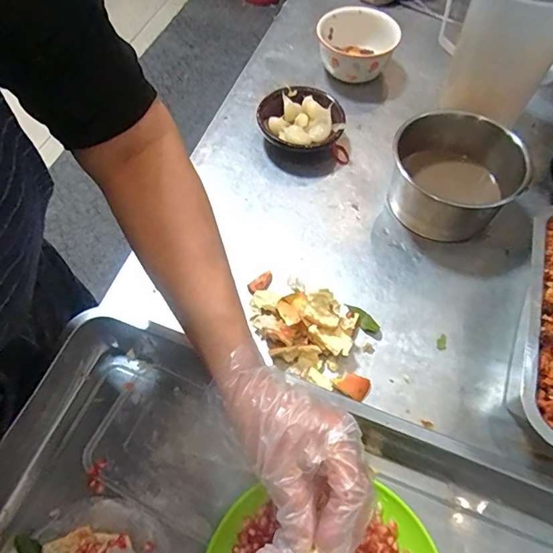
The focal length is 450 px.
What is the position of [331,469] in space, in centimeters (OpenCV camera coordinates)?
(3.5, 12.6, 29.4)

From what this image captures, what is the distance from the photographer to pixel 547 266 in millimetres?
434

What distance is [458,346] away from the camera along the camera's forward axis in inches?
19.54

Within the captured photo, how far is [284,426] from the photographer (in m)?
0.304

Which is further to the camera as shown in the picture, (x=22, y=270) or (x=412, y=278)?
(x=412, y=278)

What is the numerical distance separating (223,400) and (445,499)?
24.0 centimetres

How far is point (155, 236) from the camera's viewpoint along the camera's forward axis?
33.7 centimetres

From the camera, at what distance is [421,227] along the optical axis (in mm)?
565

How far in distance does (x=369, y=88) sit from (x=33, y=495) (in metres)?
0.730

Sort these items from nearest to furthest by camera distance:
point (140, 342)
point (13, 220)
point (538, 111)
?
point (13, 220) < point (140, 342) < point (538, 111)

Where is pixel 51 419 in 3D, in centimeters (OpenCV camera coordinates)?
(-21.4, 13.6, 43.2)

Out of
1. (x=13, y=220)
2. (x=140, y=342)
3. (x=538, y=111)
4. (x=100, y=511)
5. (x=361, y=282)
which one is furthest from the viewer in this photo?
(x=538, y=111)

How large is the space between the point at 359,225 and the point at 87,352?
353 millimetres

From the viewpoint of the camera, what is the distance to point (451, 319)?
512 mm

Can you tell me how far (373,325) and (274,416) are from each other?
23.0 centimetres

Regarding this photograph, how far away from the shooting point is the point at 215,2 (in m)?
2.263

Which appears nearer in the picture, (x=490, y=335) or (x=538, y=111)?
(x=490, y=335)

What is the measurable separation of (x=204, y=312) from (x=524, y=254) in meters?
0.420

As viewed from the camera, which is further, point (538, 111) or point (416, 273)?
point (538, 111)

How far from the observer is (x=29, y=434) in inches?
16.22

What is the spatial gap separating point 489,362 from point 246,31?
2125 millimetres

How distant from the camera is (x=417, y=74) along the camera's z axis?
74.0cm

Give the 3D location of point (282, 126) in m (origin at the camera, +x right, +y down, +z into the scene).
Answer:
(0.008, -0.209, 0.632)
